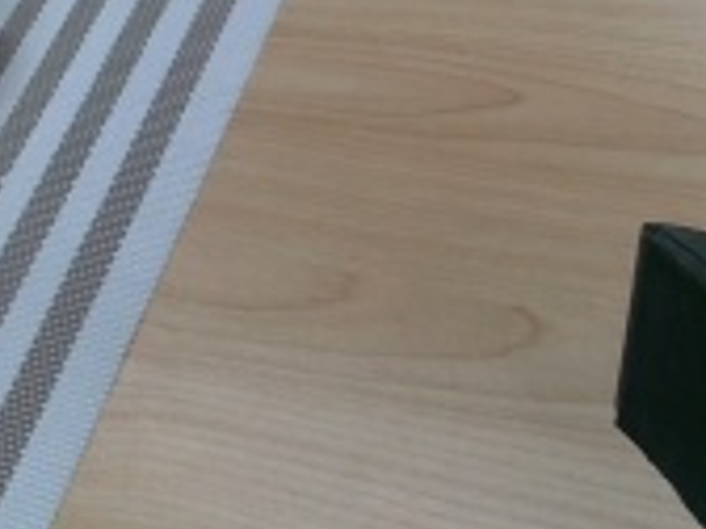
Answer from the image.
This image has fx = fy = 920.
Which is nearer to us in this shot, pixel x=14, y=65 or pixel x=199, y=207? Pixel x=199, y=207
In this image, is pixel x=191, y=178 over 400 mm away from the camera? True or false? False
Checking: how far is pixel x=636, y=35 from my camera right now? 240 mm
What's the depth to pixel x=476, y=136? 232 mm
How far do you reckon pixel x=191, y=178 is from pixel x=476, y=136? 74 mm
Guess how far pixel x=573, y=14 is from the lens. 247 mm
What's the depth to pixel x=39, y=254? 233 mm
